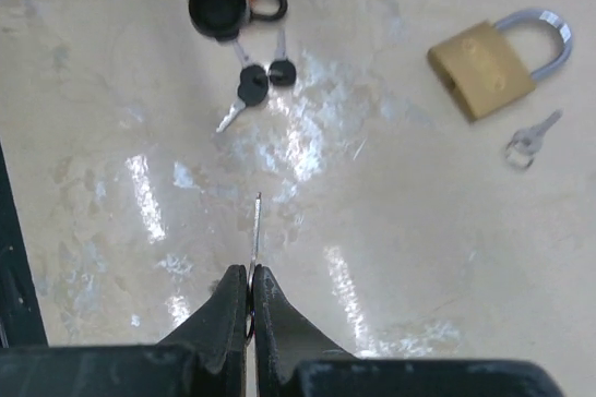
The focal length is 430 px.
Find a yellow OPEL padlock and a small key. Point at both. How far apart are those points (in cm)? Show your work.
Yellow OPEL padlock: at (478, 67), depth ≈ 31.8 cm
Small key: at (282, 70), depth ≈ 34.4 cm
Gap across the image ≈ 14.6 cm
Depth gap = 34.4 − 31.8 = 2.6 cm
Total distance = √(gap across the image² + depth gap²) = √(14.6² + 2.6²) = 14.8 cm
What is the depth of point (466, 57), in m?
0.32
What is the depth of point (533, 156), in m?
0.32
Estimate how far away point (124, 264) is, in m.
0.33
